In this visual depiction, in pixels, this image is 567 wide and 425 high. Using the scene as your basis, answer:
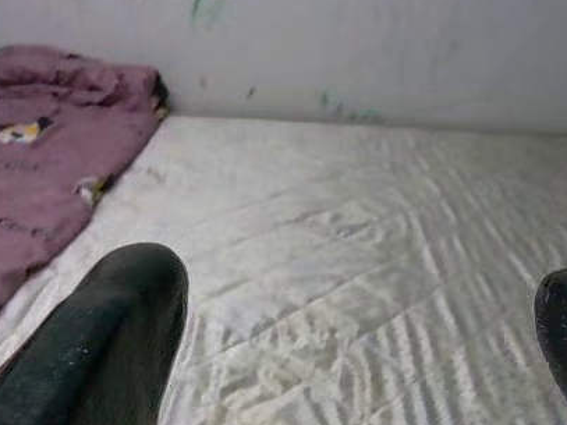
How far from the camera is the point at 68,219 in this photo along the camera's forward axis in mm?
910

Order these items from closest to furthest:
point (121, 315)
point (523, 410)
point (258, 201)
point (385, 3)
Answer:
point (121, 315) < point (523, 410) < point (258, 201) < point (385, 3)

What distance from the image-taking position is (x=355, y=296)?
30.26 inches

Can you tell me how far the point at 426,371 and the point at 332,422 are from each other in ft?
0.456

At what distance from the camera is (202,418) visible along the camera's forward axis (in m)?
0.575

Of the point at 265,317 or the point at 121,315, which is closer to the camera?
the point at 121,315

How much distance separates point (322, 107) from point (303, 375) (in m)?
0.916

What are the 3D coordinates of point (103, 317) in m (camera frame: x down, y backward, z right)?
(0.013, -0.073, -0.023)

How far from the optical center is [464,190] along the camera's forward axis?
42.88 inches

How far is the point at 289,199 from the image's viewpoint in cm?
102.6

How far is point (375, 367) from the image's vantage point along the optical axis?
64.5 cm

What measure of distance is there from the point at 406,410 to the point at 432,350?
10.9cm

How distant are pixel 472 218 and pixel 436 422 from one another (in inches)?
19.75

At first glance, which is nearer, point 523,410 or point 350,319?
point 523,410

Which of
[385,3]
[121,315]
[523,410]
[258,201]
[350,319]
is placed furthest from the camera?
[385,3]

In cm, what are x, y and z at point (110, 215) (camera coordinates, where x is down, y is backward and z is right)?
(0.6, -96.4, -28.6)

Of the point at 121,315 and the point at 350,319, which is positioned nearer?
the point at 121,315

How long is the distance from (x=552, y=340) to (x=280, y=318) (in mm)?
643

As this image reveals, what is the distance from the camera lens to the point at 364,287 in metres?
0.786

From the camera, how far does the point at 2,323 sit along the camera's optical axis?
0.708 metres

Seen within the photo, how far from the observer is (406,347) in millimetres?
675

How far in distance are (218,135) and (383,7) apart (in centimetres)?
48.8

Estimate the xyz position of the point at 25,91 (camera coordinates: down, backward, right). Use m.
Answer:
(-0.271, -1.334, -0.578)
